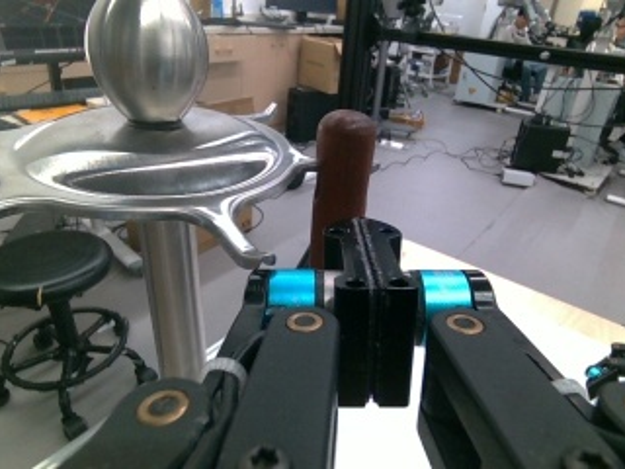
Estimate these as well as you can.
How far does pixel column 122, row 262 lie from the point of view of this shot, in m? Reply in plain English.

The estimated depth of pixel column 122, row 262 from the camera is 1.790 m.

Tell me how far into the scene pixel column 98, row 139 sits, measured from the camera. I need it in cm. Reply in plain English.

Measured from the camera, pixel column 98, row 139 is 11.3 cm away.

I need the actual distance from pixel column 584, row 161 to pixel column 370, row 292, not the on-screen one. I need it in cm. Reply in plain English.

The estimated distance from pixel column 370, row 292 to pixel column 584, row 161 is 373.7 cm.

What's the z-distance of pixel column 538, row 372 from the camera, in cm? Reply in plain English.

The depth of pixel column 538, row 372 is 6.0 cm.

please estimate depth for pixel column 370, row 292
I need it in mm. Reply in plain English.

Measured from the camera, pixel column 370, row 292 is 83 mm away.

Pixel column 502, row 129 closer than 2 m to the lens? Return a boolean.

false

